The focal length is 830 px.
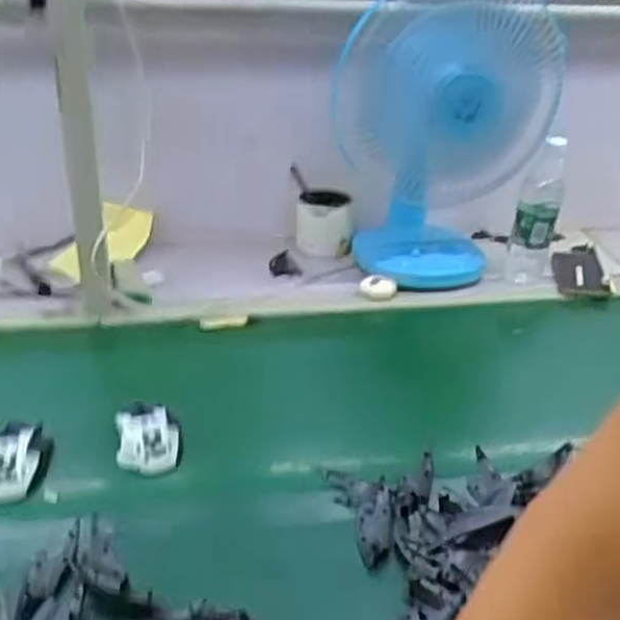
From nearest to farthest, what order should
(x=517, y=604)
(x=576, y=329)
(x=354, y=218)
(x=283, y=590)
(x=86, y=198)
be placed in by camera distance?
(x=517, y=604), (x=283, y=590), (x=86, y=198), (x=576, y=329), (x=354, y=218)

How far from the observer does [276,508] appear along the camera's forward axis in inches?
32.69

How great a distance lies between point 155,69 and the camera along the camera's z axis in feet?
4.116

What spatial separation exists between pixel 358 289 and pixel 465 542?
23.19 inches

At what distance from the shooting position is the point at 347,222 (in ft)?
4.664

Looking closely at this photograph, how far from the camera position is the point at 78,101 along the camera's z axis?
1.117 meters

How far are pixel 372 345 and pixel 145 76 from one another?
1.689 ft

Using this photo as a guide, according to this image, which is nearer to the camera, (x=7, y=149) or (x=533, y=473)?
(x=533, y=473)

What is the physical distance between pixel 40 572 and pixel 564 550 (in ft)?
1.755

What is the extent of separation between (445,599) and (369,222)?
2.807 ft

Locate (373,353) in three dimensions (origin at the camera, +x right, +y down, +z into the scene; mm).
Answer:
(93, 63, 1197)

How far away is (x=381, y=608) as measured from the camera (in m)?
0.799

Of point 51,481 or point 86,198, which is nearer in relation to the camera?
point 51,481

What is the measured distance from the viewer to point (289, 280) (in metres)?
1.370

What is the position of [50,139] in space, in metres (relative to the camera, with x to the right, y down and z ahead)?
(-0.385, -0.252, 1.253)

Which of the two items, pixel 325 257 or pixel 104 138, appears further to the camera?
pixel 325 257

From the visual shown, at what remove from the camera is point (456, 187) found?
4.248 feet

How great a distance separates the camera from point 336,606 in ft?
2.616

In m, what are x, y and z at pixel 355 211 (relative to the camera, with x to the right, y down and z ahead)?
(0.078, -0.169, 1.430)

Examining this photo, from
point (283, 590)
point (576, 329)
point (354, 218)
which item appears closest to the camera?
point (283, 590)

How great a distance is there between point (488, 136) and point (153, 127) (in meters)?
0.504

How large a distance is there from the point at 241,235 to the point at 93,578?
0.846 m

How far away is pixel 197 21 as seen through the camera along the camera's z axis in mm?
1191
